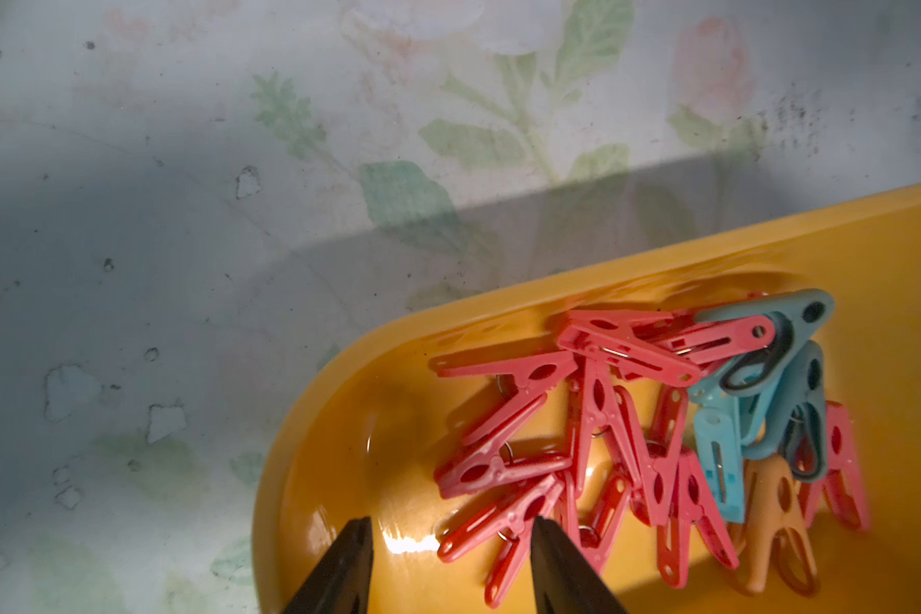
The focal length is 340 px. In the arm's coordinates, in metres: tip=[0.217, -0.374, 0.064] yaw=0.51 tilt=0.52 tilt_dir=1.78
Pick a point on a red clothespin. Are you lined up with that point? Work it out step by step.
Red clothespin: pixel (843, 480)
Going straight down, the gripper lands at: (433, 458)
Offset right in the picture ≈ 0.183 m
Offset up in the picture ≈ -0.013 m
Picture right, in the arm's axes = (cos(yaw), sin(yaw)) = (cos(0.51), sin(0.51)) = (0.873, 0.488)
Picture up, in the arm's axes = (-sin(yaw), cos(yaw)) = (-0.488, 0.873)
Move = offset right · picture right + offset up · picture up = 0.183 · (0.873, 0.488) + (-0.013) · (-0.488, 0.873) = (0.166, 0.078) m
New position = tip + move = (0.217, -0.374) + (0.166, 0.078) = (0.383, -0.296) m
Distance to move = √(0.166² + 0.078²) = 0.183 m
Lined up (within 0.02 m)? 0.183 ≥ 0.02, so no
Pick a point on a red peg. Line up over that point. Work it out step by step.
Red peg: pixel (539, 373)
Going straight down, the gripper lands at: (433, 458)
Offset right in the picture ≈ 0.043 m
Offset up in the picture ≈ 0.033 m
Picture right, in the arm's axes = (cos(yaw), sin(yaw)) = (cos(0.51), sin(0.51)) = (0.873, 0.488)
Picture up, in the arm's axes = (-sin(yaw), cos(yaw)) = (-0.488, 0.873)
Move = offset right · picture right + offset up · picture up = 0.043 · (0.873, 0.488) + 0.033 · (-0.488, 0.873) = (0.021, 0.050) m
New position = tip + move = (0.217, -0.374) + (0.021, 0.050) = (0.238, -0.324) m
Distance to move = √(0.021² + 0.050²) = 0.054 m
Lined up before moving (within 0.02 m)? 0.054 ≥ 0.02, so no
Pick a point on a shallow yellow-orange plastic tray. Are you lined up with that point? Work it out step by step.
Shallow yellow-orange plastic tray: pixel (364, 441)
Going straight down, the gripper lands at: (433, 458)
Offset right in the picture ≈ -0.027 m
Offset up in the picture ≈ 0.008 m
Picture right, in the arm's axes = (cos(yaw), sin(yaw)) = (cos(0.51), sin(0.51)) = (0.873, 0.488)
Picture up, in the arm's axes = (-sin(yaw), cos(yaw)) = (-0.488, 0.873)
Move = offset right · picture right + offset up · picture up = -0.027 · (0.873, 0.488) + 0.008 · (-0.488, 0.873) = (-0.027, -0.006) m
New position = tip + move = (0.217, -0.374) + (-0.027, -0.006) = (0.190, -0.380) m
Distance to move = √((-0.027)² + (-0.006)²) = 0.028 m
Lined up (within 0.02 m)? 0.028 ≥ 0.02, so no
